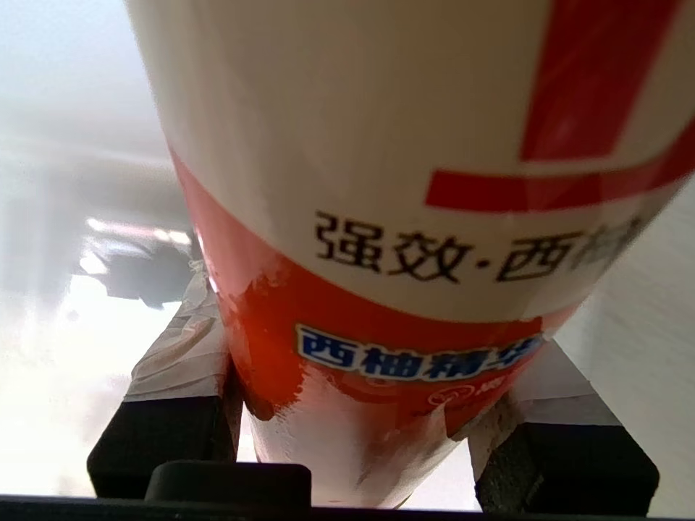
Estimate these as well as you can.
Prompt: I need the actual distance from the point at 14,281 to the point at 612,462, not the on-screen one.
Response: 25.2 cm

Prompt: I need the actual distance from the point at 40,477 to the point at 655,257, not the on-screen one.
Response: 39.6 cm

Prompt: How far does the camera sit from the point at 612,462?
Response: 8.3 cm

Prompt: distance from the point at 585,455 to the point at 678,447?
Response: 26.0 cm

